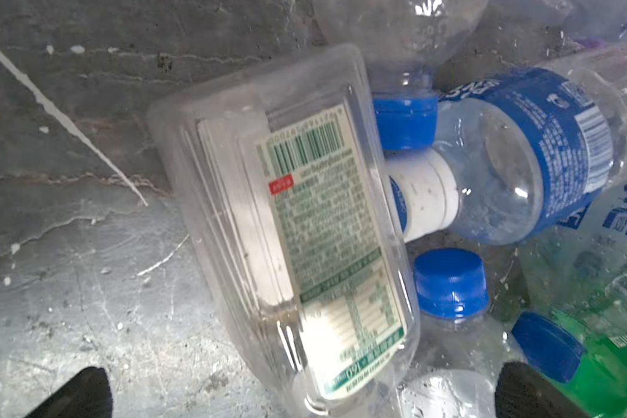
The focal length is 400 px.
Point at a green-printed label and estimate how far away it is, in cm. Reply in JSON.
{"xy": [312, 157], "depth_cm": 10.0}
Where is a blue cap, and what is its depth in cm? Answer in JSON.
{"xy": [447, 269], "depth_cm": 16.9}
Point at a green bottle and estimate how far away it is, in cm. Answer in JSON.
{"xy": [614, 373], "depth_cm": 21.4}
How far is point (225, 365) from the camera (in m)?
0.160
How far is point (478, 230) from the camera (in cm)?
15.6
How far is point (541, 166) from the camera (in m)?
0.139
